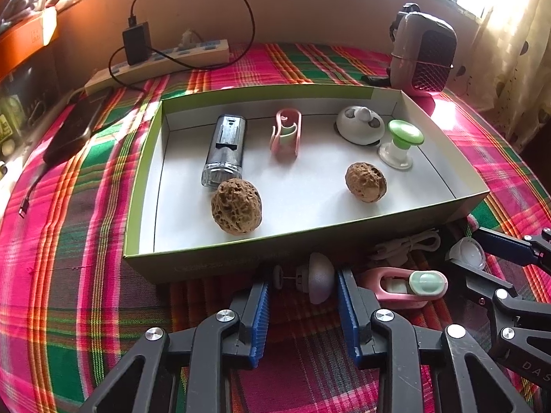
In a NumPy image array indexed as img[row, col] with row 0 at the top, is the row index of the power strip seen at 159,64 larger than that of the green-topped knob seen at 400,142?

No.

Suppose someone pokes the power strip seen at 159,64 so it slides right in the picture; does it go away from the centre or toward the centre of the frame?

Toward the centre.

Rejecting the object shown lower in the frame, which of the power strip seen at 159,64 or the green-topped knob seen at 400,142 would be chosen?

The power strip.

